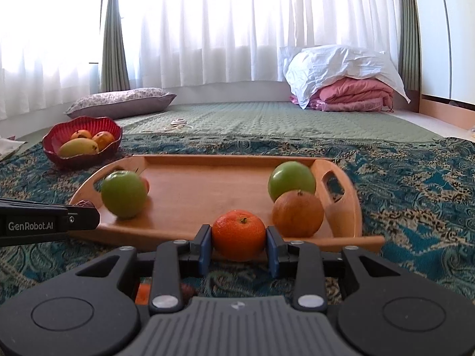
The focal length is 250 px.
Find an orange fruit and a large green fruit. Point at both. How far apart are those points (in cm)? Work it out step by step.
Orange fruit: at (239, 233), depth: about 13.1 cm
Large green fruit: at (289, 176), depth: about 27.9 cm
Gap in the image plane: about 6.2 cm
Depth gap = 27.9 - 13.1 = 14.8 cm
Straight-line distance = sqrt(gap in the image plane^2 + depth gap^2) = sqrt(6.2^2 + 14.8^2) = 16.0 cm
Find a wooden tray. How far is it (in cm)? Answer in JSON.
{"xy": [192, 190], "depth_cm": 36.0}
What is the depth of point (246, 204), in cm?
31.8
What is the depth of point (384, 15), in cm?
134.2
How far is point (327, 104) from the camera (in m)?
1.284
